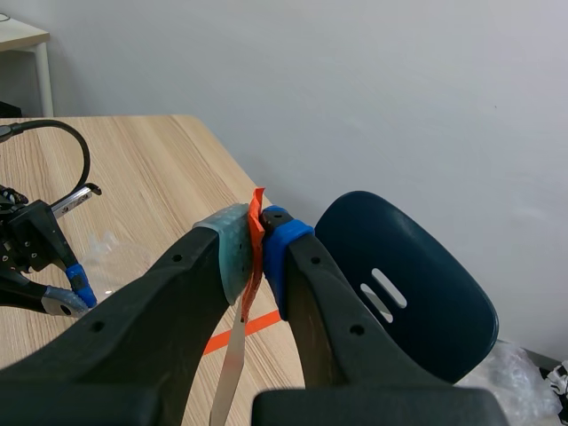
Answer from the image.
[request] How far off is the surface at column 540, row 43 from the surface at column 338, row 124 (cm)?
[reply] 58 cm
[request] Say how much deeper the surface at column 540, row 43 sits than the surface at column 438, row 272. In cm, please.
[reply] Estimated 20 cm.
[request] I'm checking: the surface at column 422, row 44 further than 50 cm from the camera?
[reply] yes
